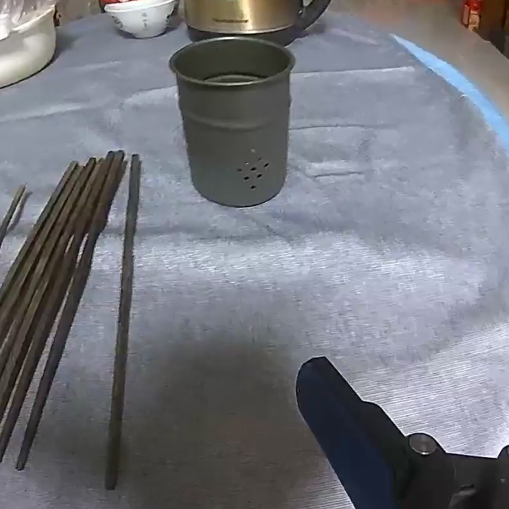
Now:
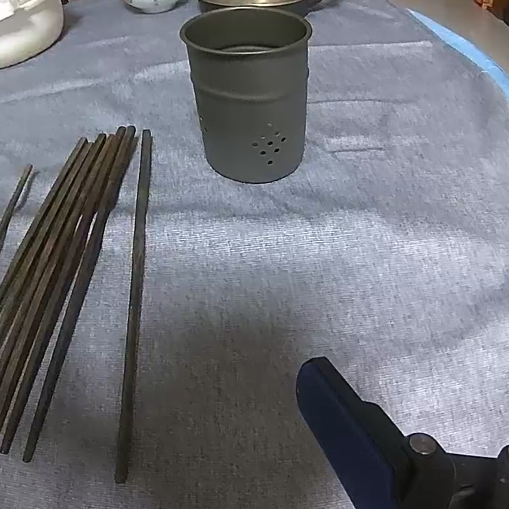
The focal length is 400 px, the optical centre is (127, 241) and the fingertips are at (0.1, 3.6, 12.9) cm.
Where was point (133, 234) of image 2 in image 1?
[122, 254]
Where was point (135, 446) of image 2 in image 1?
[124, 454]
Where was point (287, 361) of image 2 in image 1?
[267, 374]
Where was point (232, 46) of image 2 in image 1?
[218, 75]
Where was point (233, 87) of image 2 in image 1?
[218, 115]
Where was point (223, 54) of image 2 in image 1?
[209, 85]
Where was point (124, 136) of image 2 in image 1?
[114, 160]
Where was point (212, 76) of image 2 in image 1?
[199, 105]
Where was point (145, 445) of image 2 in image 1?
[134, 453]
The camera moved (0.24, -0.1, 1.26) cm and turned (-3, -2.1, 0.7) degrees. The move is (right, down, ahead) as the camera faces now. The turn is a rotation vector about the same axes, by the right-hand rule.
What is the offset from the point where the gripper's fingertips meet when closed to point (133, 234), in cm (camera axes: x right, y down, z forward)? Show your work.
Match in image 1: (122, 254)
Lens distortion: small
With the camera's turn undone = (122, 254) rotated by (3, 2.1, -0.7) degrees = (137, 233)
Disparity in x = 137 - 133 = 4 px, too small to triangulate
Estimated depth ≈ 25.9 cm
Right of the camera = (x - centre x) × depth / focal length = (133 - 127) × 25.9 / 400 = 0.4 cm
Down from the camera = (y - centre y) × depth / focal length = (234 - 241) × 25.9 / 400 = -0.5 cm
Offset = (right, down, depth) - fingertips = (0.4, -0.5, 25.9) - (0.1, 3.6, 12.9) = (0.3, -4.1, 13.0) cm
Would the fingertips close on that exact spot? no
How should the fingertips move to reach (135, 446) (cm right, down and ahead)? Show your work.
Match in image 1: (124, 454)
Lens distortion: too large to triangulate
Estimated depth ≈ 17.7 cm
Right of the camera ≈ 0.4 cm
Down from the camera ≈ 10.1 cm
Offset = (right, down, depth) - fingertips = (0.4, 10.1, 17.7) - (0.1, 3.6, 12.9) = (0.3, 6.5, 4.8) cm
Would the fingertips close on that exact spot? no
